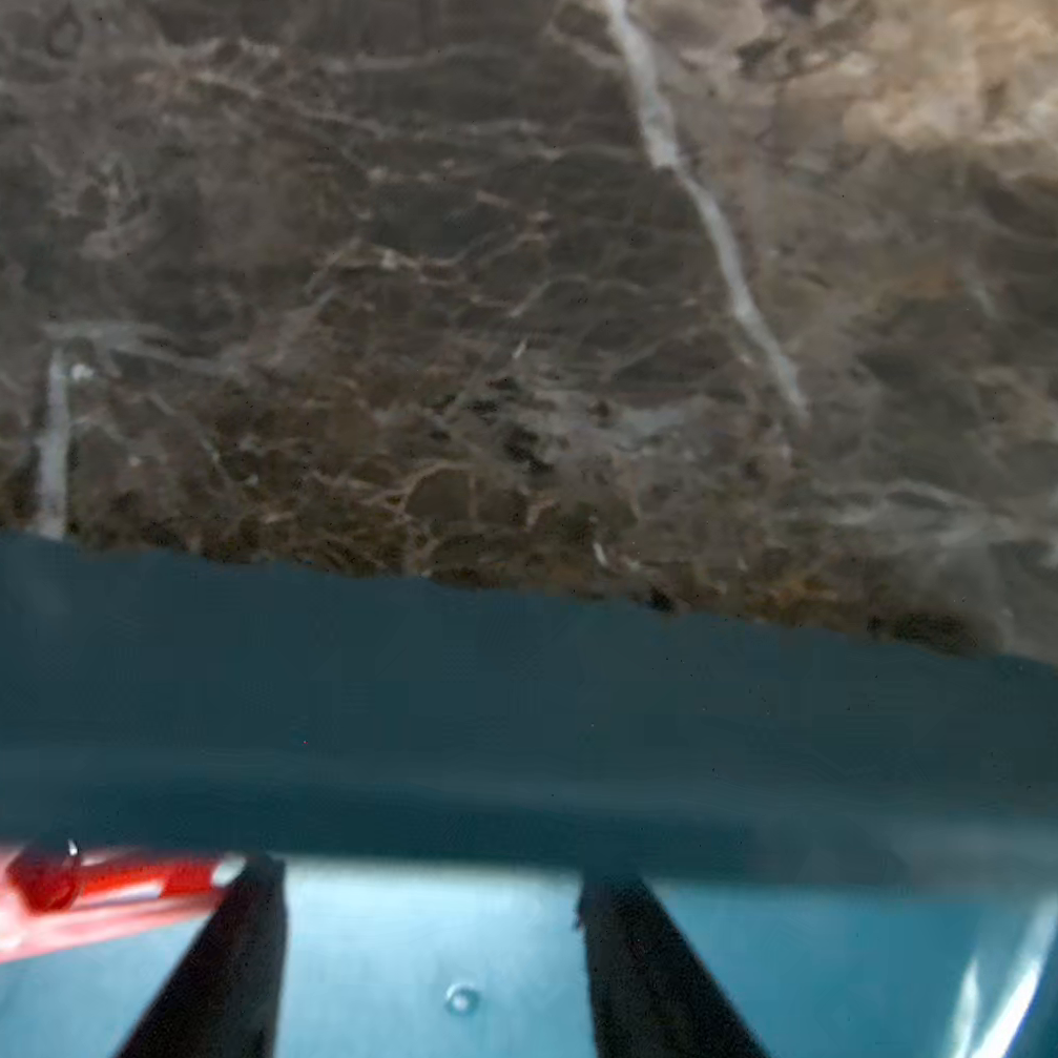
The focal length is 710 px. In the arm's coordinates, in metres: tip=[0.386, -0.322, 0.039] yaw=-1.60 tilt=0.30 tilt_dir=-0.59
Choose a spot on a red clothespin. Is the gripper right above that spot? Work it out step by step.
Red clothespin: pixel (0, 915)
Going straight down, the gripper lands at: (407, 800)
Gap right in the picture ≈ -0.055 m
Gap up in the picture ≈ -0.001 m
Picture right, in the arm's axes = (cos(yaw), sin(yaw)) = (cos(-1.60), sin(-1.60)) = (-0.029, -1.000)
Picture up, in the arm's axes = (-sin(yaw), cos(yaw)) = (1.000, -0.029)
Move = gap right × picture right + gap up × picture up = -0.055 × (-0.029, -1.000) + (-0.001) × (1.000, -0.029) = (0.001, 0.055) m
New position = tip + move = (0.386, -0.322) + (0.001, 0.055) = (0.387, -0.267) m
Distance to move = √(0.001² + 0.055²) = 0.055 m
Lined up (within 0.02 m)? 0.055 ≥ 0.02, so no
